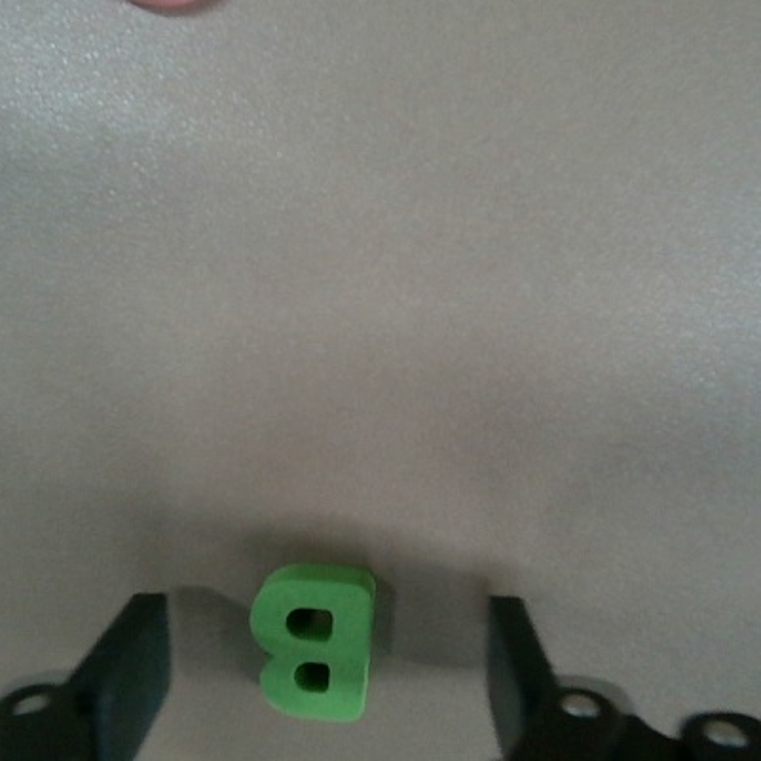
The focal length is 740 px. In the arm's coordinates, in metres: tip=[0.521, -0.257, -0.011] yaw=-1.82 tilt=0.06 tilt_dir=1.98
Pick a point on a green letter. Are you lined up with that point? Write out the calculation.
Green letter: at (314, 612)
Where the gripper would land: (326, 652)
Error right in the image ≈ -0.002 m
Error up in the image ≈ 0.012 m
Image right, in the arm's axes = (cos(yaw), sin(yaw)) = (cos(-1.82), sin(-1.82)) = (-0.247, -0.969)
Image up, in the arm's axes = (-sin(yaw), cos(yaw)) = (0.969, -0.247)
Move = error right × image right + error up × image up = -0.002 × (-0.247, -0.969) + 0.012 × (0.969, -0.247) = (0.012, -0.001) m
Target = tip + move = (0.521, -0.257) + (0.012, -0.001) = (0.533, -0.258) m
Length of the move = √(0.012² + (-0.001)²) = 0.012 m
Lined up (within 0.02 m)? 0.012 < 0.02, so yes
